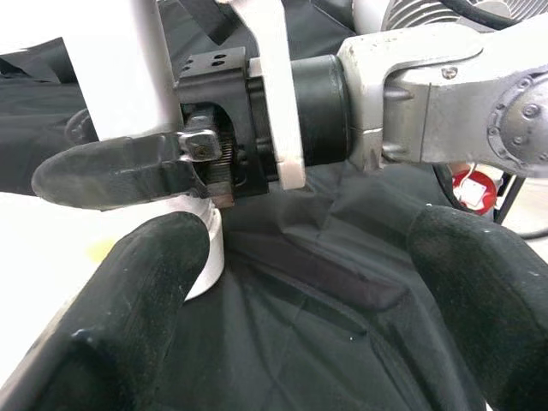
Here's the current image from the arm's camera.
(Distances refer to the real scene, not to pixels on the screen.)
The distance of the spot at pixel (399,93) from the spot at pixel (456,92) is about 19 mm.
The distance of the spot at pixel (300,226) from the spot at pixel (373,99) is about 109 mm.
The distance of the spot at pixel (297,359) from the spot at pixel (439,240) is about 105 mm.
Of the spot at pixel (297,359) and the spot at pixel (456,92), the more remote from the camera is the spot at pixel (297,359).
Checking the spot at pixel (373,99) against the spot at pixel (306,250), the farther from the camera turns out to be the spot at pixel (306,250).
